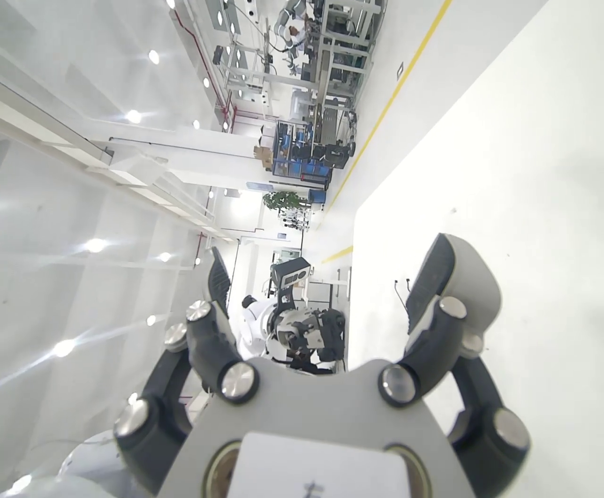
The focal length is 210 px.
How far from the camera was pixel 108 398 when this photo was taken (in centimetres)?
409.1

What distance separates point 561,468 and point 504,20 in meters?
1.670

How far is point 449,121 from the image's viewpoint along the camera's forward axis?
14.11 inches

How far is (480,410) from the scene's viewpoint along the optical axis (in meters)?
0.066

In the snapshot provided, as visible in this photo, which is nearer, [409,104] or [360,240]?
[360,240]

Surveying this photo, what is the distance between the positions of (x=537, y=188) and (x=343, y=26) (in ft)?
13.627

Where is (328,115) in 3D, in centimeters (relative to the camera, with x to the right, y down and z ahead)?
(15.2, -224.9, 401.7)

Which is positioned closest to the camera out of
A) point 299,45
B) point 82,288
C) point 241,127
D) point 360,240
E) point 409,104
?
point 360,240

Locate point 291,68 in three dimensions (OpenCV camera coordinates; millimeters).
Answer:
(-493, -2863, 3645)

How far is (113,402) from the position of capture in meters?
4.216

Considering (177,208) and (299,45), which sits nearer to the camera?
(299,45)

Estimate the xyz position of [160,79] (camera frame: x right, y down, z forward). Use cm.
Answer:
(-324.4, -311.5, 427.2)

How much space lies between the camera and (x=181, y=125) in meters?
5.031

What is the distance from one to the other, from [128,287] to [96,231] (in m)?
1.383

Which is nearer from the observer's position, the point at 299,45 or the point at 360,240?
the point at 360,240

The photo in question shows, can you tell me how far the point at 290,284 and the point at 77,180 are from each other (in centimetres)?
502.8

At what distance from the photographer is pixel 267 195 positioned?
236.93 inches

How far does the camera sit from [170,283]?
18.913 feet

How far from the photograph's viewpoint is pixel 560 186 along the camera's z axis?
0.635 feet

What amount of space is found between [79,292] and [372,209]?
17.324 ft

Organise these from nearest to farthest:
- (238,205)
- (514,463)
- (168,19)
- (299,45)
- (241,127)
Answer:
(514,463) < (299,45) < (168,19) < (241,127) < (238,205)

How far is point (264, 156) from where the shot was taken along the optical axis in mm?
4955

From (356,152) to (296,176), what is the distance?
2.330 meters
